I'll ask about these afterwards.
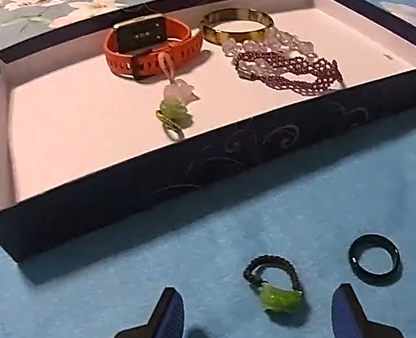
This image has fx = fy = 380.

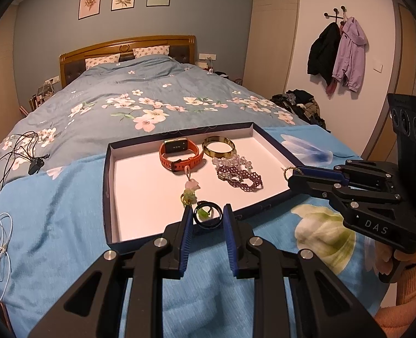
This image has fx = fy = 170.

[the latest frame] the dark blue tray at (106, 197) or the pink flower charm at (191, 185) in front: The dark blue tray
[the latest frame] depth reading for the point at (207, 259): 16.2 centimeters
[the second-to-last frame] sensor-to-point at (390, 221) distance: 15.8 centimeters
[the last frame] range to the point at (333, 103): 121.5 centimeters
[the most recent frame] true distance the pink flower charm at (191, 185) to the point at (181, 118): 37.8 centimeters
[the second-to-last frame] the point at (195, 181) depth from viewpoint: 17.6 centimeters
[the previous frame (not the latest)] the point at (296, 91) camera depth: 23.6 centimeters
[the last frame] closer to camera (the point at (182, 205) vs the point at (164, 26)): The point at (182, 205)
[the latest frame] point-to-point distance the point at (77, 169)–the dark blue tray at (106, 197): 12.8 centimeters
